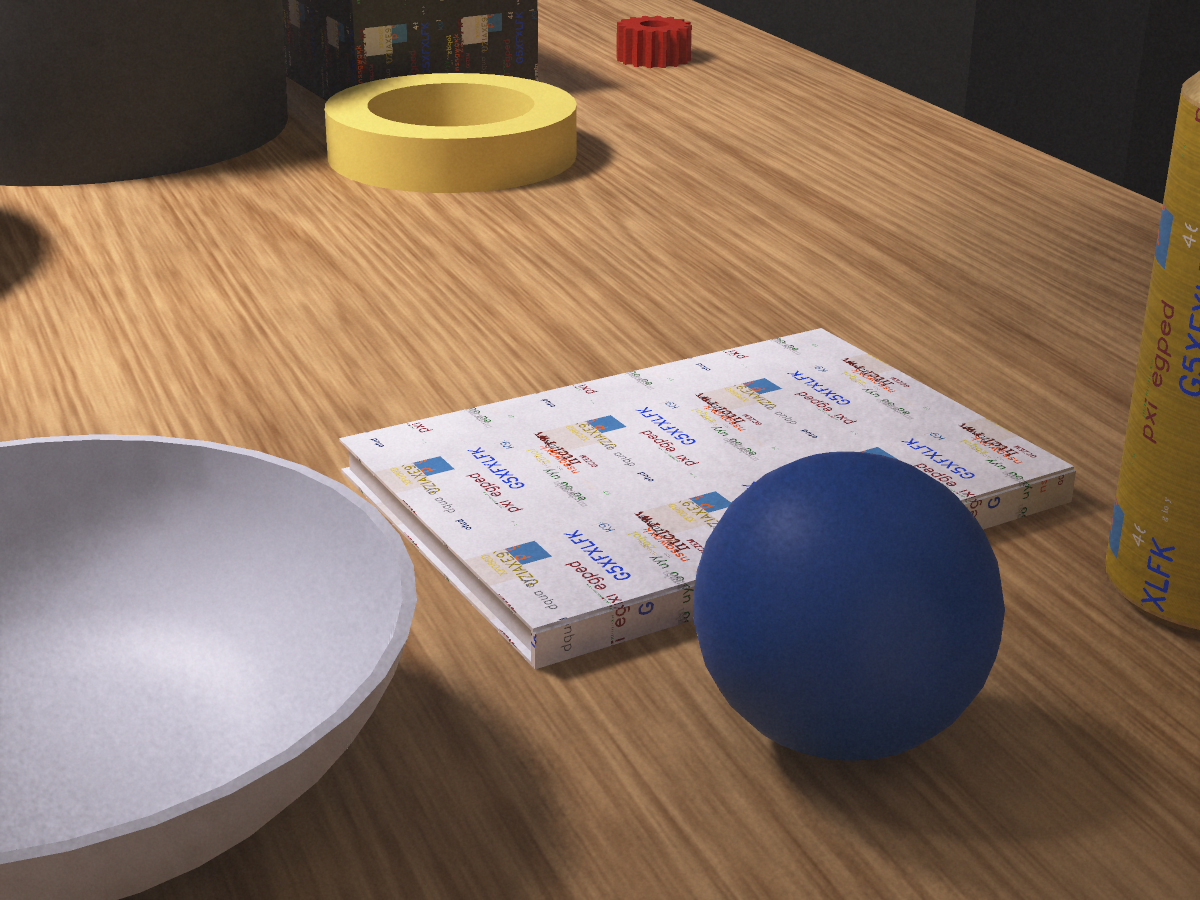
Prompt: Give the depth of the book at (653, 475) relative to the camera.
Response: 0.476m

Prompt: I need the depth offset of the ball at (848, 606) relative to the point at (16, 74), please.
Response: -0.380m

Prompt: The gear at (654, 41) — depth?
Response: 0.938m

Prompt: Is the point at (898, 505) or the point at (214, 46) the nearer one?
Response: the point at (898, 505)

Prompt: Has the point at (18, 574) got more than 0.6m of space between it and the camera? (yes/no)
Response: no

